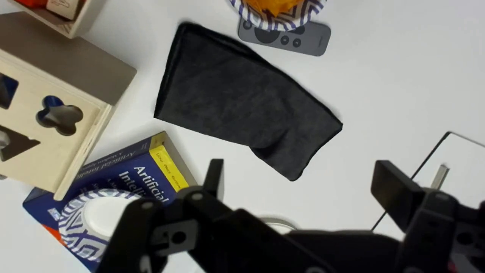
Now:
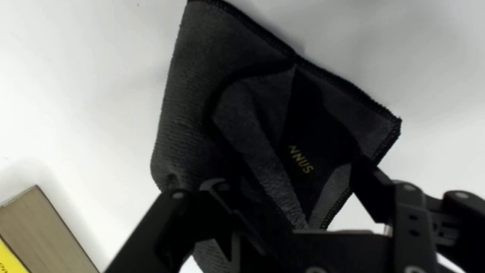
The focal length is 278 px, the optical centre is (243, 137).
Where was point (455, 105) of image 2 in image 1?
[344, 103]
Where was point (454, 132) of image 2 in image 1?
[342, 113]
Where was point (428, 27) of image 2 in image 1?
[338, 74]
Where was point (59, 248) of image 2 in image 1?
[178, 160]
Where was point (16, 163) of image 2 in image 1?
[153, 122]
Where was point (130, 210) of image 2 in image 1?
[208, 143]
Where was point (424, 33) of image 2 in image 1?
[337, 76]
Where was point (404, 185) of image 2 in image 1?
on the gripper
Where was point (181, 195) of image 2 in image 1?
on the gripper
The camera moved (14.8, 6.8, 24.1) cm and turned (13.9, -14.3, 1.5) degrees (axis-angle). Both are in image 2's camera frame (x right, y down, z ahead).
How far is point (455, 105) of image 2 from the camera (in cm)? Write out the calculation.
Same point in image 1: (344, 103)
Lens distortion: small
With the camera's turn undone = (344, 103) rotated by (-13.9, 14.3, -1.5) degrees = (432, 167)
Parallax in y = 167 - 105 = 62 px
Pixels from centre = 167 - 137 = 30 px
Depth = (focal length * move down - pixels from centre * move ahead) / parallax = (278 * 6.8 - 30 * 24.1) / 62 = (1890.4 - 723) / 62 = 1167.4 / 62 = 18.8 cm
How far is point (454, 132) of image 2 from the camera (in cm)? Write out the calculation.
Same point in image 1: (342, 113)
Lens distortion: small
With the camera's turn undone = (342, 113) rotated by (-13.9, 14.3, -1.5) degrees = (431, 179)
Parallax in y = 179 - 132 = 47 px
Pixels from centre = 179 - 137 = 42 px
Depth = (focal length * move down - pixels from centre * move ahead) / parallax = (278 * 6.8 - 42 * 24.1) / 47 = (1890.4 - 1012.2) / 47 = 878.2 / 47 = 18.7 cm
